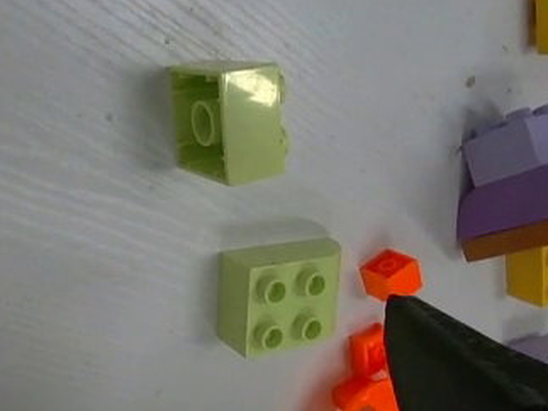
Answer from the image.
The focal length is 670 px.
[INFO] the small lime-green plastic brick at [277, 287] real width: 4.1cm
